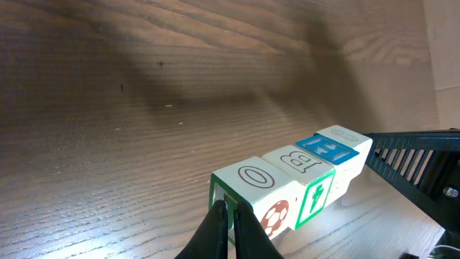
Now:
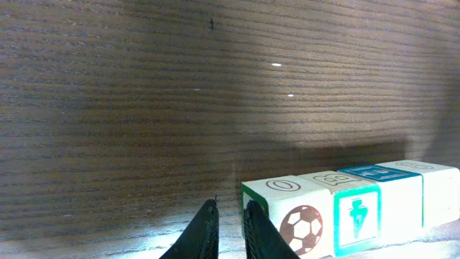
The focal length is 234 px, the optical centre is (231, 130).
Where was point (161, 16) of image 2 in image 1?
[86, 86]
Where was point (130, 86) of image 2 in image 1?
[71, 134]
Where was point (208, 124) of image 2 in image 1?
[128, 150]
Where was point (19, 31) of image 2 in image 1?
out of view
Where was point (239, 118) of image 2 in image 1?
[149, 142]
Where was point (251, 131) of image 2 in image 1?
[158, 149]
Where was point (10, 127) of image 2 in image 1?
out of view
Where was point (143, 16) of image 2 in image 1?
[74, 89]
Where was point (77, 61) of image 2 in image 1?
[31, 123]
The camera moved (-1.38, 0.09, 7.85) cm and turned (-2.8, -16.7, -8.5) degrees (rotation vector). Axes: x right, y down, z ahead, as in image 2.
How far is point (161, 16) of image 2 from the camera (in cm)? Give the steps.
In image 1: (86, 86)
Lens distortion: small
Without the rotation = (86, 86) rotated by (2.8, 16.7, 8.5) degrees = (174, 66)
Shift in y = 66 - 16 = 50 px
Pixels from centre = 66 - 130 = -64 px
Depth = (focal length * move down - pixels from centre * move ahead) / shift = (234 * 0.09 - (-64) * 7.85) / 50 = (21.06 - (-502.4)) / 50 = 523.46 / 50 = 10.5 cm
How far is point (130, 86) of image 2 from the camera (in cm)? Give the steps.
In image 1: (71, 134)
Lens distortion: small
Without the rotation = (71, 134) rotated by (2.8, 16.7, 8.5) degrees = (158, 107)
Shift in x = 158 - 130 = 28 px
Pixels from centre = 158 - 231 = -73 px
Depth = (focal length * move right - pixels from centre * move ahead) / shift = (234 * (-1.38) - (-73) * 7.85) / 28 = (-322.92 - (-573.05)) / 28 = 250.13 / 28 = 8.9 cm
